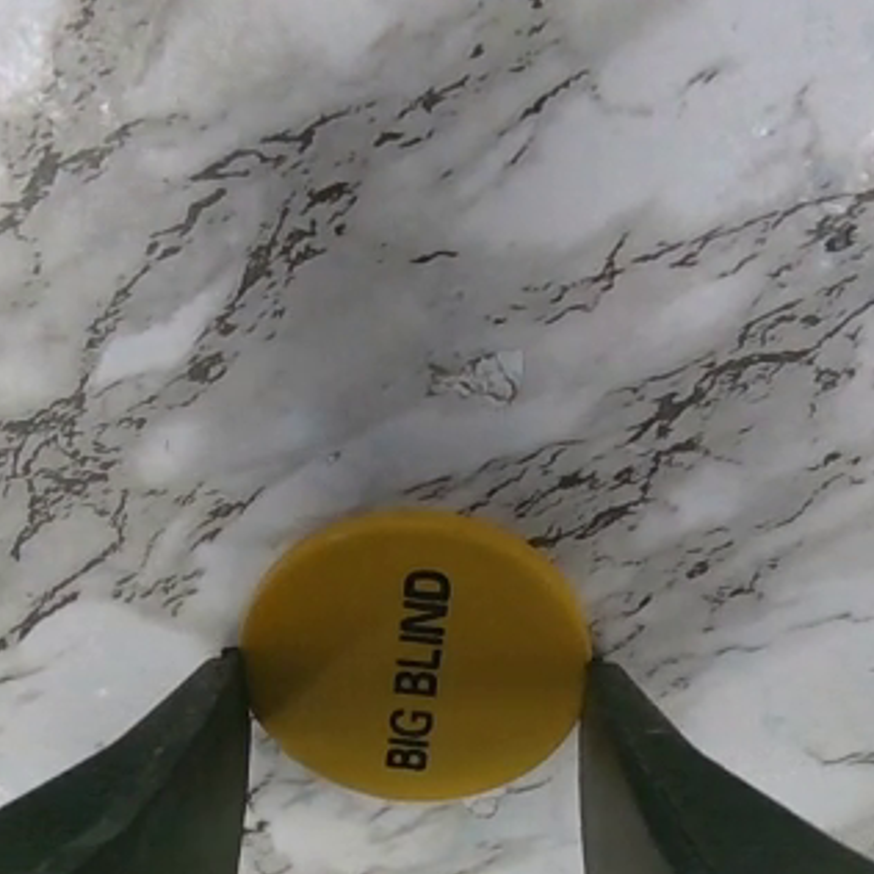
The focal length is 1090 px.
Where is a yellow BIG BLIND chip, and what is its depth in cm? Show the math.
Position in the image: (416, 651)
Endpoints: (244, 655), (590, 655)
Apparent span = 590 − 244 = 346 px
Physical span ≈ 4.6 cm
Depth = focal length × physical span / apparent span = 1090 × 4.6 / 346 = 14.5 cm
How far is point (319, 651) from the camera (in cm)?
14.3
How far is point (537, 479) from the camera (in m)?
0.135
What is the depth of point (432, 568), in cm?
13.7
